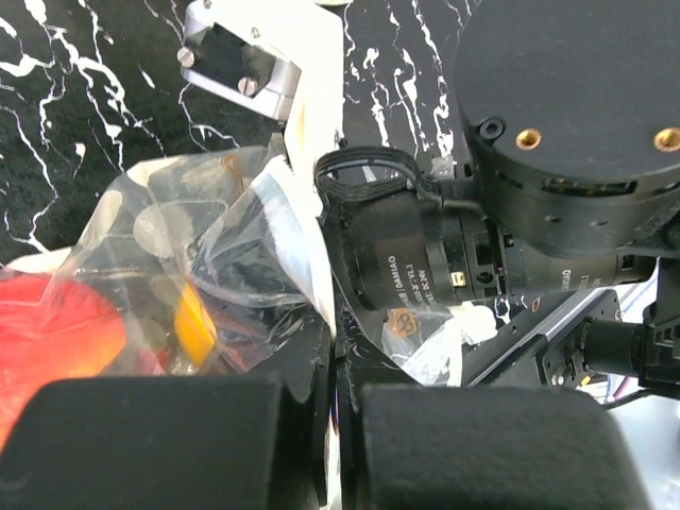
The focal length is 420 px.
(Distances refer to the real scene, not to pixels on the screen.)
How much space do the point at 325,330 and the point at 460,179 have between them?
7.6 cm

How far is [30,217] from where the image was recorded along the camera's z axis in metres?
0.215

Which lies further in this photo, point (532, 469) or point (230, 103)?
point (230, 103)

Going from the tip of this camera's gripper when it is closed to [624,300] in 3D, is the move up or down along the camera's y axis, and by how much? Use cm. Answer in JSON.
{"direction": "down", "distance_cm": 4.0}

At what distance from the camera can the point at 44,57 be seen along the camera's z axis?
22.1 centimetres

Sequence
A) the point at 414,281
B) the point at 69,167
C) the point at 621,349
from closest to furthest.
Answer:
the point at 414,281 → the point at 69,167 → the point at 621,349

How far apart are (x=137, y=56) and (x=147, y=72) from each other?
0.010 meters

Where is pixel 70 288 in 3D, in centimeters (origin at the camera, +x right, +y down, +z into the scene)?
(-14.6, 1.6, 22.2)

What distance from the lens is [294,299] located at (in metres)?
0.145

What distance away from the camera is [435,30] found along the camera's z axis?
15.53 inches

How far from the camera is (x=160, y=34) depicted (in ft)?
0.836

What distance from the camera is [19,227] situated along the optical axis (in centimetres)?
21.3

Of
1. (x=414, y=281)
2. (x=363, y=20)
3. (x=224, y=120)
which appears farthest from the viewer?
(x=363, y=20)

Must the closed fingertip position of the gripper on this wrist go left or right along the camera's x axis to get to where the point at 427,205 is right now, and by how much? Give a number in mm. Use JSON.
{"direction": "right", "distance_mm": 34}

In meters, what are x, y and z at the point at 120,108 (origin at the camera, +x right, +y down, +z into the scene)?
(-0.130, -0.088, 0.241)

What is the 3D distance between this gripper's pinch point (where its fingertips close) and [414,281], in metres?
0.033

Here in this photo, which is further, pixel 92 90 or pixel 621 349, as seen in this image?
pixel 621 349

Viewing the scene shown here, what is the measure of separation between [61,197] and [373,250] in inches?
7.08

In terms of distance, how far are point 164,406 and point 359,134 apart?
327mm

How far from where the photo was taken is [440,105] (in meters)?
0.394

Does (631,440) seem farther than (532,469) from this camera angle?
Yes

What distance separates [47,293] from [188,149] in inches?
4.52

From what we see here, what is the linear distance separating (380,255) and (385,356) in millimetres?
64

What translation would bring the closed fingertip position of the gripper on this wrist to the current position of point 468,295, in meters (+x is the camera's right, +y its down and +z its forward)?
(0.050, -0.005, 0.008)

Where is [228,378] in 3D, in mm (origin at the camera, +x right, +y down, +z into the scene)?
(-10, 10, 35)

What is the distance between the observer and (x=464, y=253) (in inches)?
5.81

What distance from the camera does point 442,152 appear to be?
394 mm
